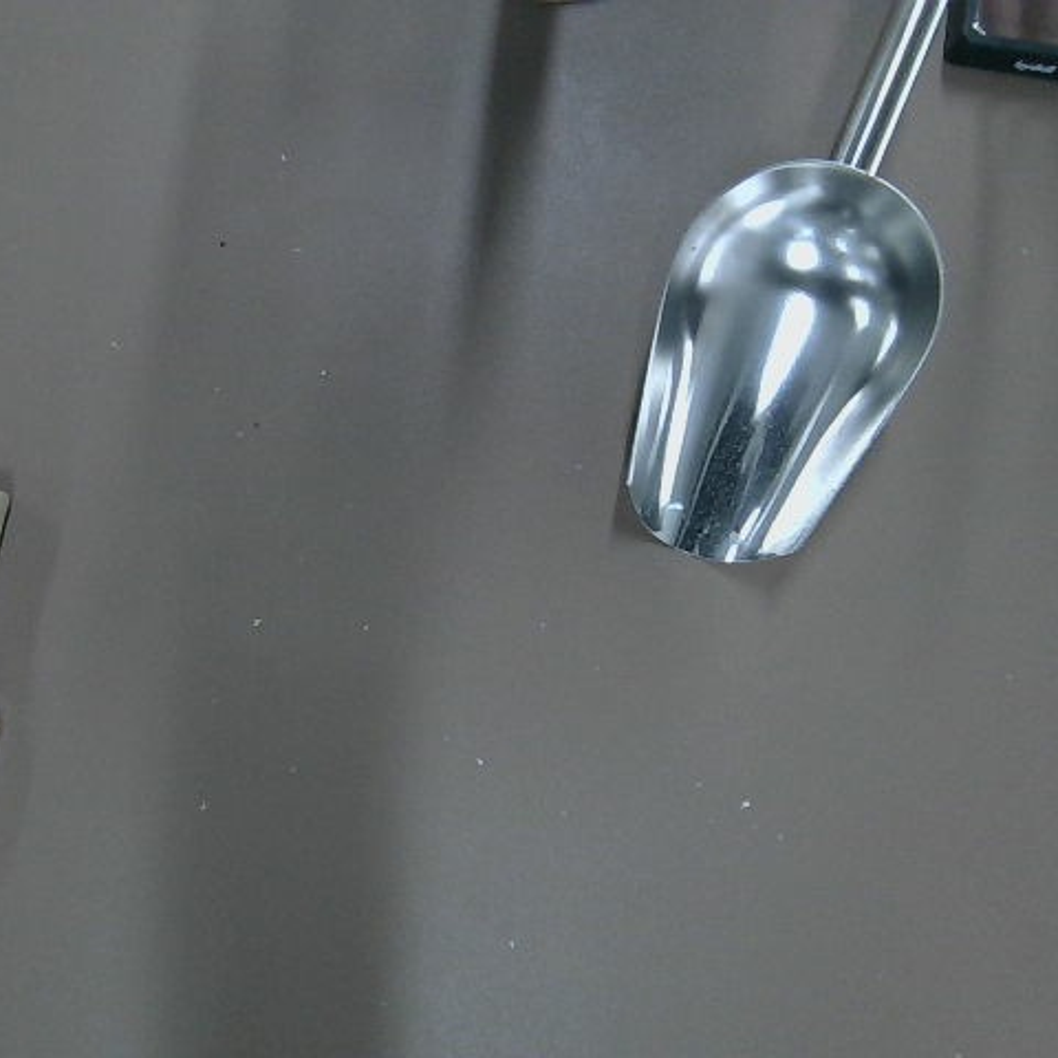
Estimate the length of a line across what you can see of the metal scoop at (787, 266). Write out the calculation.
Real size ≈ 9.8 cm
Opposite edges: (689, 232), (939, 320)
Size in the image = √((939 - 689)² + (320 - 232)²) = 265 px
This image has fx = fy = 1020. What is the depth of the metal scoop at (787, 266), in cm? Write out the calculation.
Depth = focal length · real size / size in the image = 1020 · 9.8 / 265 = 37.7 cm
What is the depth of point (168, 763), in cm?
40.1
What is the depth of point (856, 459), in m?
0.387
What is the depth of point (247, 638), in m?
0.405
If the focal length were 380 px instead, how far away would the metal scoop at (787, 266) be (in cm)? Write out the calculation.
Depth = focal length · real size / size in the image = 380 · 9.8 / 265 = 14.1 cm
